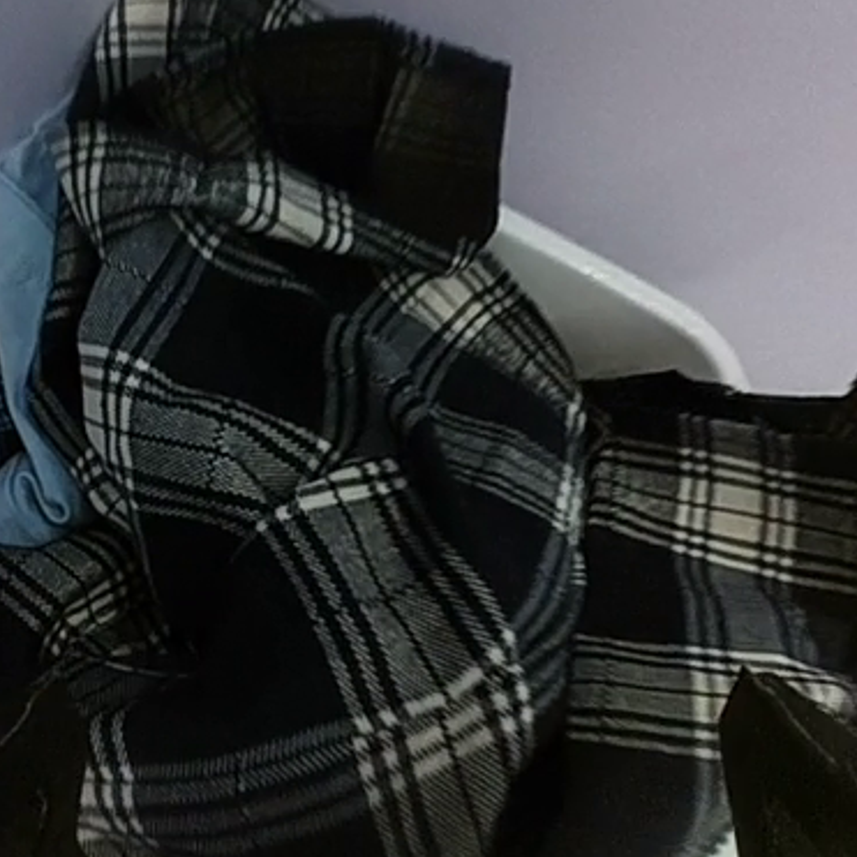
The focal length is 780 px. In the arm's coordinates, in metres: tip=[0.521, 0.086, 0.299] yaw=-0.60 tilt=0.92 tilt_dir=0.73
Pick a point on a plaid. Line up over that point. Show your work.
Plaid: pixel (405, 585)
Going straight down, the gripper lands at: (327, 719)
Gap right in the picture ≈ 0.017 m
Gap up in the picture ≈ 0.028 m
Picture right, in the arm's axes = (cos(yaw), sin(yaw)) = (cos(-0.60), sin(-0.60)) = (0.825, -0.565)
Picture up, in the arm's axes = (-sin(yaw), cos(yaw)) = (0.565, 0.825)
Move = gap right · picture right + gap up · picture up = 0.017 · (0.825, -0.565) + 0.028 · (0.565, 0.825) = (0.030, 0.013) m
Target = tip + move = (0.521, 0.086) + (0.030, 0.013) = (0.551, 0.099) m
Length of the move = √(0.030² + 0.013²) = 0.033 m
Lined up already (within 0.02 m)? 0.033 ≥ 0.02, so no
